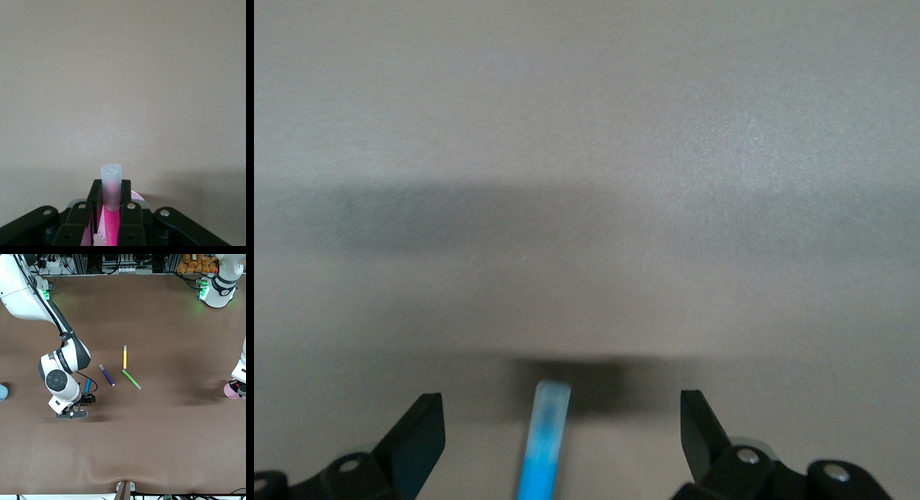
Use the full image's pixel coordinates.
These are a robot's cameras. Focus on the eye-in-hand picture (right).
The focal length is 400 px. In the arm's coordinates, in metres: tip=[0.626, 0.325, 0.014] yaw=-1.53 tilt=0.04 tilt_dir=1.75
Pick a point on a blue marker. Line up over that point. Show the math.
Blue marker: at (540, 449)
Going straight down, the gripper lands at: (566, 381)
Error right in the image ≈ -0.011 m
Error up in the image ≈ -0.029 m
Image right, in the arm's axes = (cos(yaw), sin(yaw)) = (cos(-1.53), sin(-1.53)) = (0.041, -0.999)
Image up, in the arm's axes = (-sin(yaw), cos(yaw)) = (0.999, 0.041)
Move = error right * image right + error up * image up = -0.011 * (0.041, -0.999) + (-0.029) * (0.999, 0.041) = (-0.029, 0.010) m
New position = tip + move = (0.626, 0.325) + (-0.029, 0.010) = (0.597, 0.335) m
Length of the move = sqrt((-0.029)^2 + 0.010^2) = 0.031 m
Lined up before the move (within 0.02 m)? 0.031 >= 0.02, so no
